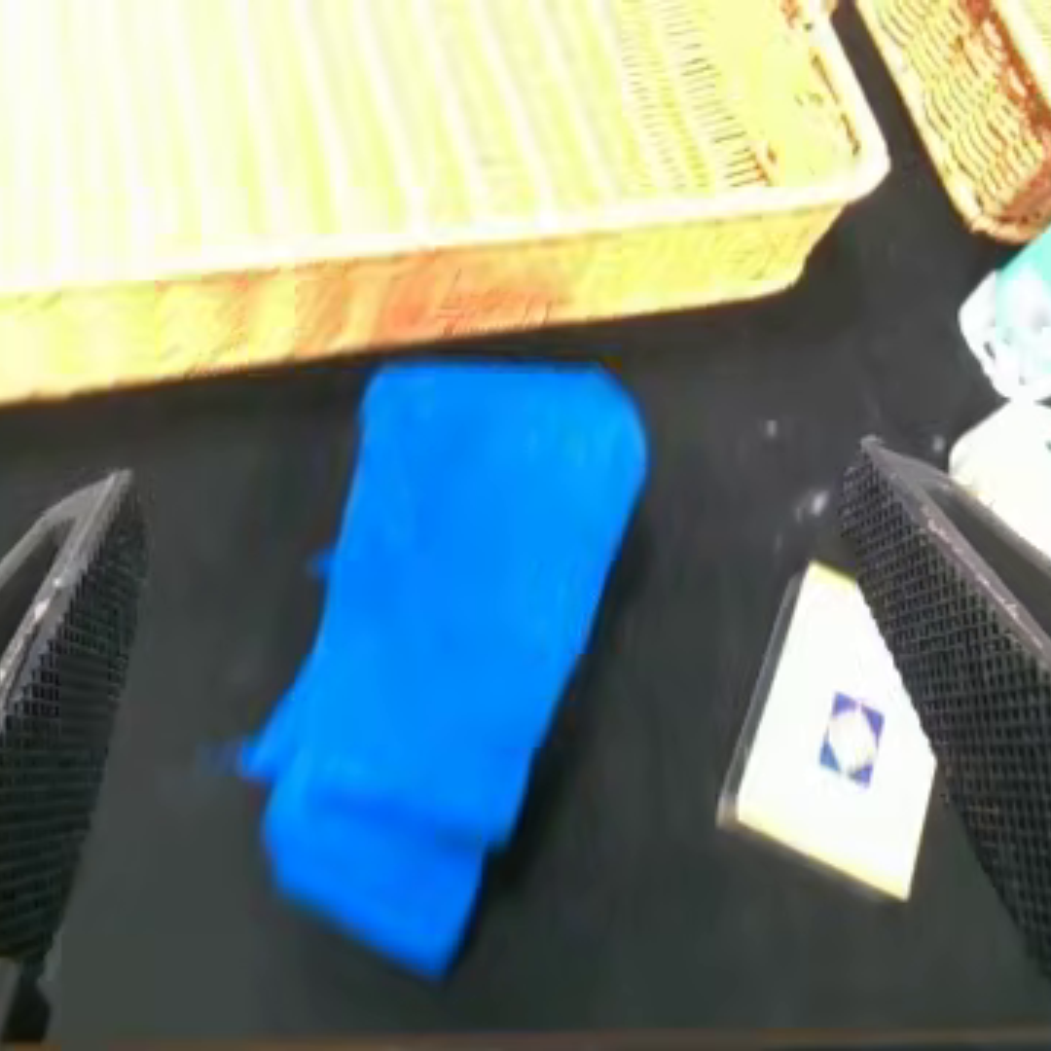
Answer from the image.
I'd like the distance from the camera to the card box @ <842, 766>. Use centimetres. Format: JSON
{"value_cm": 31.2}

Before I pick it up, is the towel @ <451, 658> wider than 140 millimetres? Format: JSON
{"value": false}

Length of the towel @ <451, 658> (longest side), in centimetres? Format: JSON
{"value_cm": 18.4}

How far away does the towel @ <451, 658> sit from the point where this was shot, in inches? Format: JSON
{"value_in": 11.1}

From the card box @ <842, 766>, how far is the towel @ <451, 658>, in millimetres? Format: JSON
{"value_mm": 140}

